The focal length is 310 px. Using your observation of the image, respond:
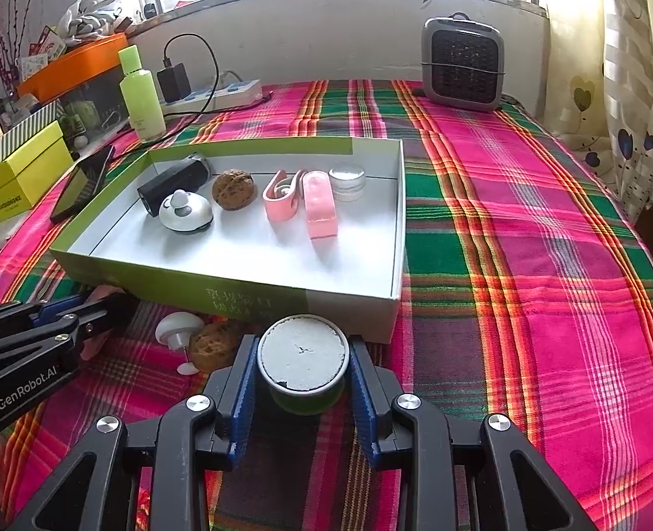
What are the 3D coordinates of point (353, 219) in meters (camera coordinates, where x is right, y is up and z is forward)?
(0.018, 0.030, 0.203)

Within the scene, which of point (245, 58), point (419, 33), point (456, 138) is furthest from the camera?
point (245, 58)

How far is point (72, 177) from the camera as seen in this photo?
0.311m

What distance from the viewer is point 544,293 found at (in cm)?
15.1

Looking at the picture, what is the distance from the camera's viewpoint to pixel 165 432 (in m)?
0.061

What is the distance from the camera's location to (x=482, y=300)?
15.3cm

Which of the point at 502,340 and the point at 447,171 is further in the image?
the point at 447,171

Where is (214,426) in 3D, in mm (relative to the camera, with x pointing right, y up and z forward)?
(-30, -45, 72)

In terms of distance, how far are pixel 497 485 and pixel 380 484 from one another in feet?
0.212

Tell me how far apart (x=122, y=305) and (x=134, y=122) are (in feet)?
1.126

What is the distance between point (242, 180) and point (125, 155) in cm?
28.6

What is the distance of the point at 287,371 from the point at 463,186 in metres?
0.202

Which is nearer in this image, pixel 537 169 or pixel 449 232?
pixel 449 232

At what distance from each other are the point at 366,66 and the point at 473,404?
2.046 feet

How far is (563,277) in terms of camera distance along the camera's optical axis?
0.516ft

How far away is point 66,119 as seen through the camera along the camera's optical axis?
1.375 feet

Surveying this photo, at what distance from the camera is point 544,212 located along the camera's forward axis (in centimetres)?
20.2

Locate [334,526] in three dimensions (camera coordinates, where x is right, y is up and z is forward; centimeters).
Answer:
(0.6, -10.0, 8.7)

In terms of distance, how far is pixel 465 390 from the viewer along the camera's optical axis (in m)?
0.122

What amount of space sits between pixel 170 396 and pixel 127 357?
0.136 ft

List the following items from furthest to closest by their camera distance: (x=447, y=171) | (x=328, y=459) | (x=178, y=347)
(x=447, y=171) > (x=178, y=347) > (x=328, y=459)

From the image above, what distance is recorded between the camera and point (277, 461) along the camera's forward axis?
0.107 m
